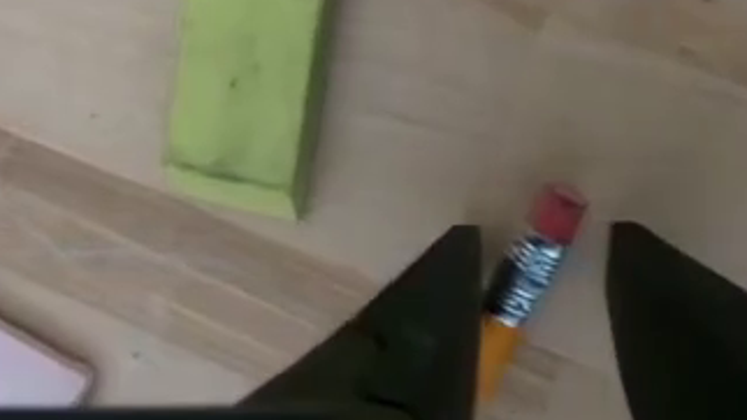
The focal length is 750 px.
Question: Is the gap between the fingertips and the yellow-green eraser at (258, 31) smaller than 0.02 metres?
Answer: no

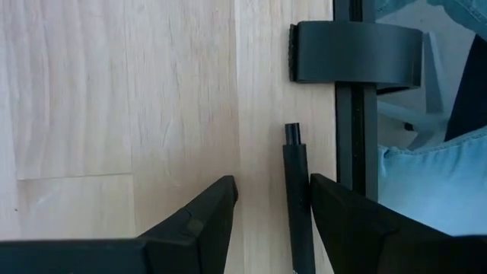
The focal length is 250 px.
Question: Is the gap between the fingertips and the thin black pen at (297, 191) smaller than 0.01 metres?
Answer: no

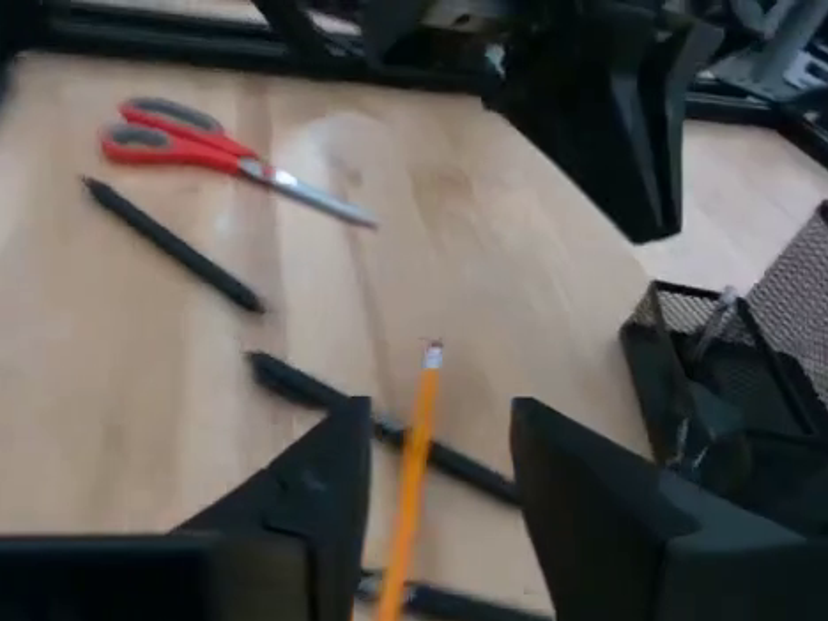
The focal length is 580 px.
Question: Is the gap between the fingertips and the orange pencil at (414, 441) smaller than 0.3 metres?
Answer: yes

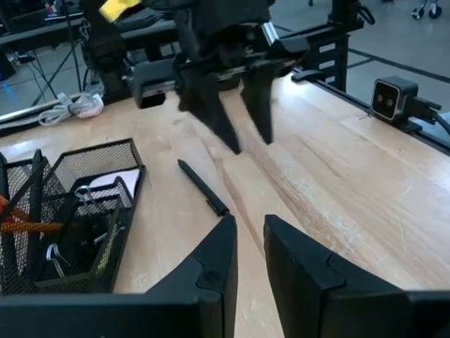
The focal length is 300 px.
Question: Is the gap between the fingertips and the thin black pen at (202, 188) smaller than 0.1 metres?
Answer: no

